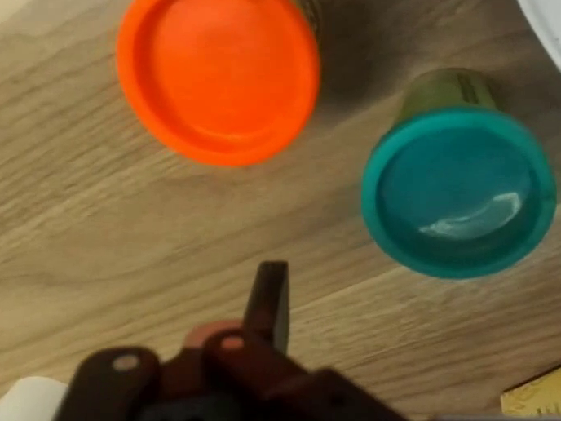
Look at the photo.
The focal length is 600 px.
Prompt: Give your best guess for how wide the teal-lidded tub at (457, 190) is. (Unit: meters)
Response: 0.050

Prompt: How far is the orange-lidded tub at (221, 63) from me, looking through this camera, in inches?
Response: 5.9

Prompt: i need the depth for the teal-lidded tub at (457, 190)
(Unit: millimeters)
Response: 160

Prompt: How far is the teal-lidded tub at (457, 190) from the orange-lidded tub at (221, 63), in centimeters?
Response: 7.0

